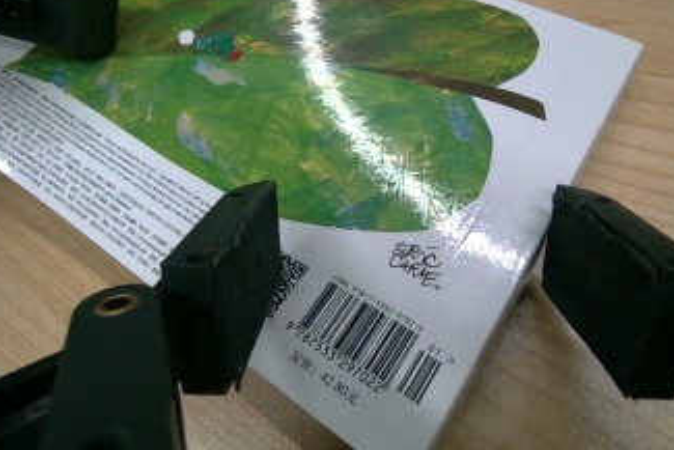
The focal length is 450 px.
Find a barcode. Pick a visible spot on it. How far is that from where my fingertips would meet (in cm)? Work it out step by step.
Where the fingertips would meet: at (412, 227), depth ≈ 11.2 cm
Barcode: at (366, 336), depth ≈ 8.7 cm
Forward = object depth - fingertip depth = 8.7 - 11.2 = -2.5 cm
Right of the fingertips ≈ -1.1 cm
Down from the fingertips ≈ 2.0 cm
Straight-line distance = √(forward² + right² + down²) = √((-2.5)² + (-1.1)² + 2.0²) = 3.4 cm
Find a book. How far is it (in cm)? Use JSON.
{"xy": [337, 73], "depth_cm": 12.7}
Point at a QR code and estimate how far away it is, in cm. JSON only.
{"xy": [295, 268], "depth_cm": 9.6}
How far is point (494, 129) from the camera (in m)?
0.108
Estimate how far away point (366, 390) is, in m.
0.082
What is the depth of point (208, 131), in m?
0.120
